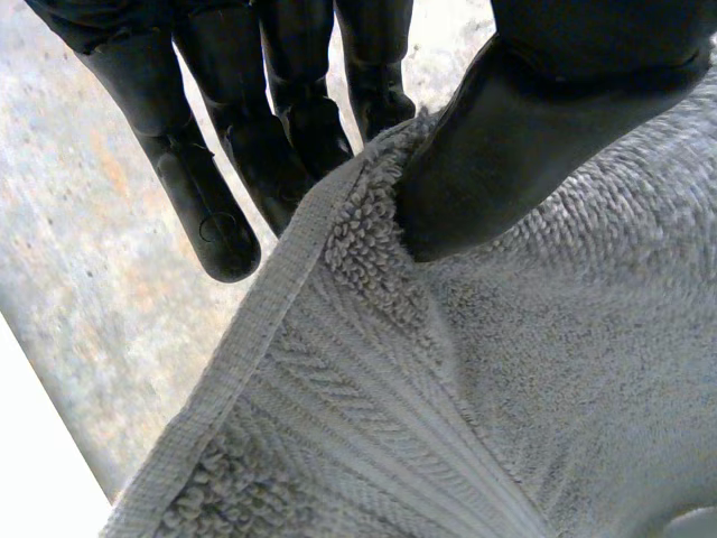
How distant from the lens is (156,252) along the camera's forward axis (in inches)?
25.78

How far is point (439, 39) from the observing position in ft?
2.484

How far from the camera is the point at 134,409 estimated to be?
63.7 cm

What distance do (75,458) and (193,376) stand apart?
0.592 feet

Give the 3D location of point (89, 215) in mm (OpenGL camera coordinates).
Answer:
(-397, 84, -640)

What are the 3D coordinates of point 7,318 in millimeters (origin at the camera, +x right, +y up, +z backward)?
(-495, -65, -612)

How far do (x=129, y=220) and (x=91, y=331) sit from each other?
17.0 cm

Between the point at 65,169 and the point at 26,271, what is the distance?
0.157 metres

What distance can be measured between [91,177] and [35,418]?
34.0cm

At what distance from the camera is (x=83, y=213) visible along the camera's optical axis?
63.9cm

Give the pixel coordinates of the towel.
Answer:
[471, 381]

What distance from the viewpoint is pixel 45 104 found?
636 millimetres

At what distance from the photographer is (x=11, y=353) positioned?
600 mm

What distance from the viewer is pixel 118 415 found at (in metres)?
0.631

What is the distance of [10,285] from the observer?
2.019 ft
